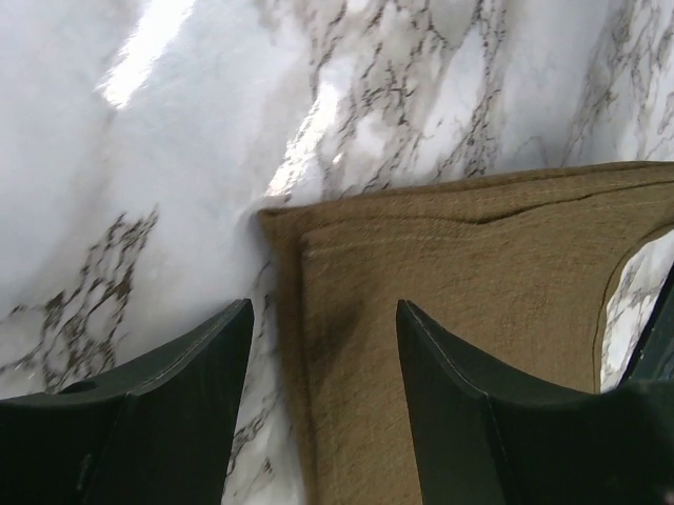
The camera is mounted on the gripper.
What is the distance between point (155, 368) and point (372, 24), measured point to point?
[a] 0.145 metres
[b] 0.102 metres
a
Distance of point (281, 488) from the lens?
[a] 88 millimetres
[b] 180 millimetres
b
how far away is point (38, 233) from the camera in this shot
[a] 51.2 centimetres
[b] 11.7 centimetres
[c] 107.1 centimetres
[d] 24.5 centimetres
b
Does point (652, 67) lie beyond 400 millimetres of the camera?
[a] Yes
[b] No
b
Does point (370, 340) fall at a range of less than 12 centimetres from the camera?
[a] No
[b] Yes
a
